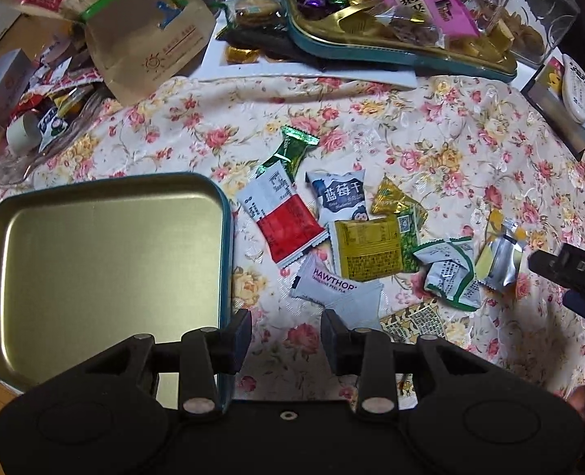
lens-to-floral tablecloth @ (429, 114) distance:
269 mm
the white hawthorn packet range from camera:
216 mm
camera range to point (402, 331):
205 mm
depth at point (370, 305):
199 mm
